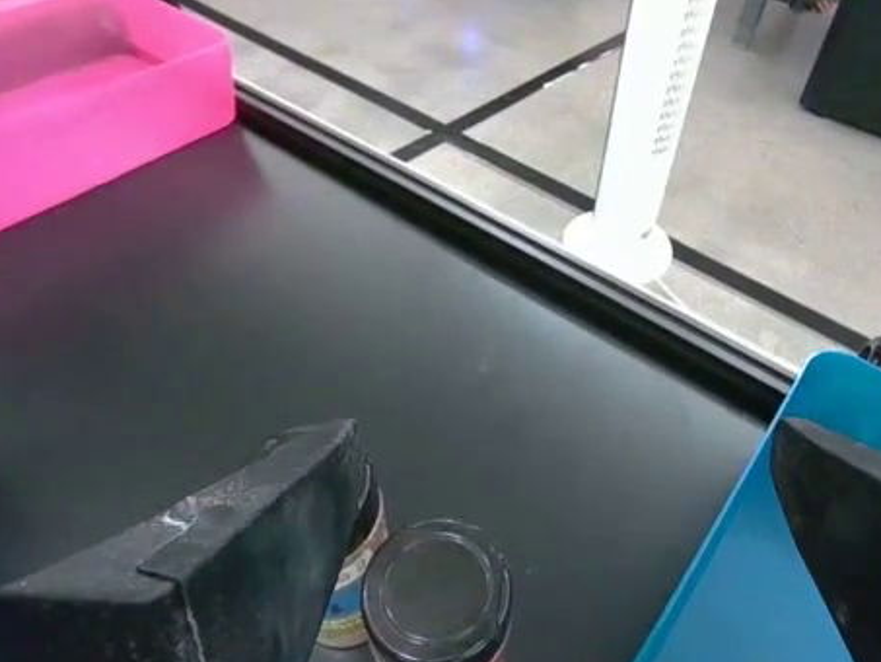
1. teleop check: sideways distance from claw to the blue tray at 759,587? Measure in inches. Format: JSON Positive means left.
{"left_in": -3.9}
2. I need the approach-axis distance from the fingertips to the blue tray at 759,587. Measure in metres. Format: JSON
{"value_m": 0.140}
